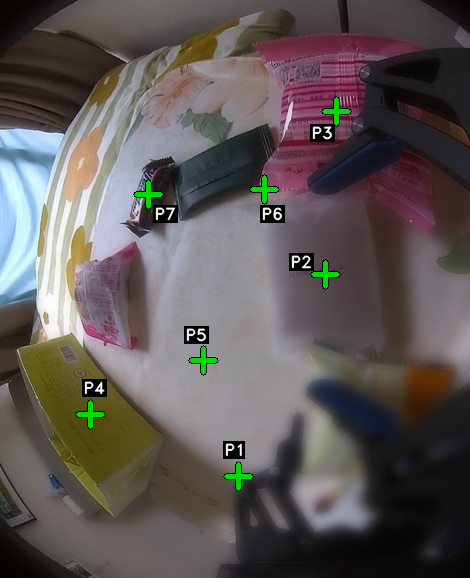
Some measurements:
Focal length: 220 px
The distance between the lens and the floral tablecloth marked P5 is 190 millimeters.
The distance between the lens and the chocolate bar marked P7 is 172 millimeters.
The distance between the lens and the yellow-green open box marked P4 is 189 millimeters.
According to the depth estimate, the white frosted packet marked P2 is 111 millimeters from the camera.
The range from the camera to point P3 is 71 millimeters.
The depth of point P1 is 201 millimeters.
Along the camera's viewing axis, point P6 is 127 millimeters out.
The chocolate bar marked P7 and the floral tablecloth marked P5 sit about 157 millimeters from each other.
